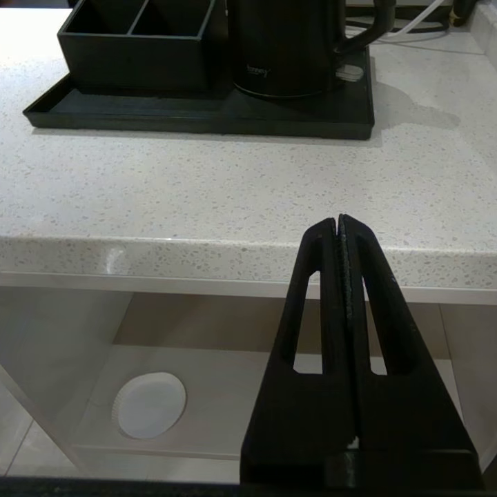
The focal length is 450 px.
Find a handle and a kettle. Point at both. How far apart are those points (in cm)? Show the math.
Handle: pixel (353, 43), depth: about 46.3 cm
Kettle: pixel (288, 42), depth: about 45.3 cm
Difference across the image: about 6.6 cm
Depth difference = 46.3 - 45.3 = 1.0 cm
Straight-line distance = sqrt(difference across the image^2 + depth difference^2) = sqrt(6.6^2 + 1.0^2) = 6.7 cm
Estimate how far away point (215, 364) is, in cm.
70.0
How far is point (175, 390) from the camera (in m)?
0.67
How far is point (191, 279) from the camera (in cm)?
36.0
